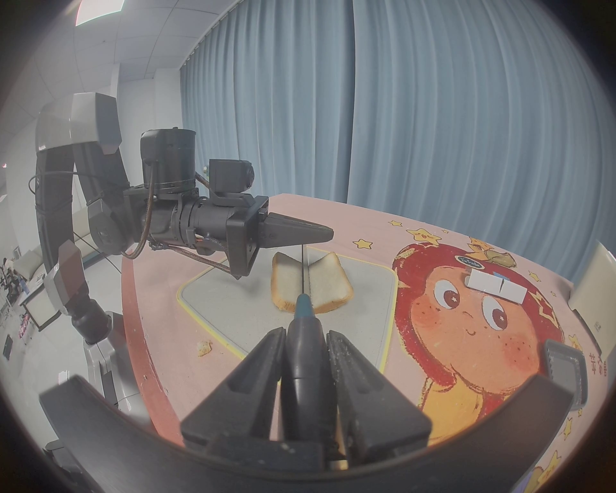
Input: How far into the scene is the point at (164,274), counting from the camera? Measure in cm.
Output: around 22.4cm
Input: Of the two, the point at (455,220) and the point at (259,312), which one is farther back?
Output: the point at (455,220)
Input: If you stretched a string from the point at (259,312) straight to the point at (284,361), how long would it be? Measure in cm.
Output: around 11.0cm
Input: Quick check: how far is the point at (243,351) from the point at (455,220)? Measure in cm.
Output: around 102.3cm
Input: Report the depth value at the point at (456,213). Measure in cm.
Output: around 67.1cm
